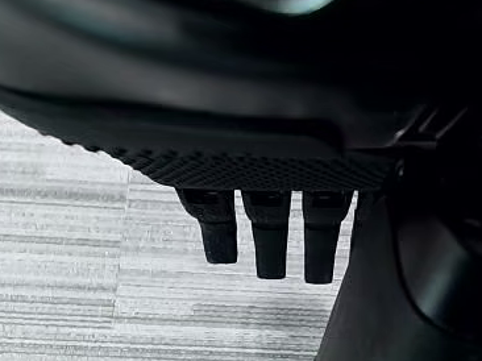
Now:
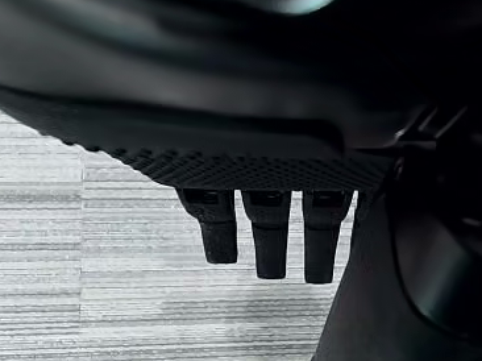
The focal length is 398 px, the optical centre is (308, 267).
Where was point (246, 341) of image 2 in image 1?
[273, 349]
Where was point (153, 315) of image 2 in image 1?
[184, 316]
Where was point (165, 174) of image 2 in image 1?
on the gripper
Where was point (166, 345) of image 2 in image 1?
[194, 347]
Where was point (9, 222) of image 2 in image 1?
[55, 216]
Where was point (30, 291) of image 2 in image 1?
[68, 284]
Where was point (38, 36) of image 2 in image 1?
on the gripper
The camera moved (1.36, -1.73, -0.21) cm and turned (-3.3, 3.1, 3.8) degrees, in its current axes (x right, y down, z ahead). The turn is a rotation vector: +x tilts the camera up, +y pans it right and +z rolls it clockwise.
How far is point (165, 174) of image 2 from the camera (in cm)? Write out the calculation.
In image 1: it moves with the camera, so can't triangulate
Estimated depth ~ 8.7 cm
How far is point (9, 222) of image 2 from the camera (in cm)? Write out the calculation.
In image 1: (55, 216)
Lens distortion: small
Corrected for the turn = (55, 216) rotated by (3.3, -3.1, -3.8) degrees = (18, 209)
Disparity in y = 209 - 222 = -13 px
Pixels from centre = 209 - 267 = -58 px
Depth = (focal length * move down - pixels from centre * move ahead) / disparity = (398 * (-1.73) - (-58) * (-0.21)) / (-13) = (-688.54 - 12.18) / (-13) = -700.72 / (-13) = 53.9 cm
